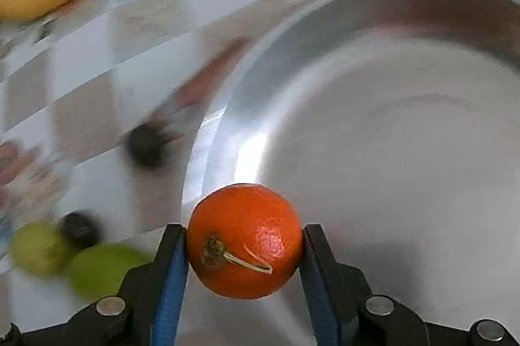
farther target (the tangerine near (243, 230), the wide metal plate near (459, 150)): the wide metal plate
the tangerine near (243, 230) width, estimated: 1.3 inches
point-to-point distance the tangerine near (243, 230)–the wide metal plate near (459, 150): 5.0 inches
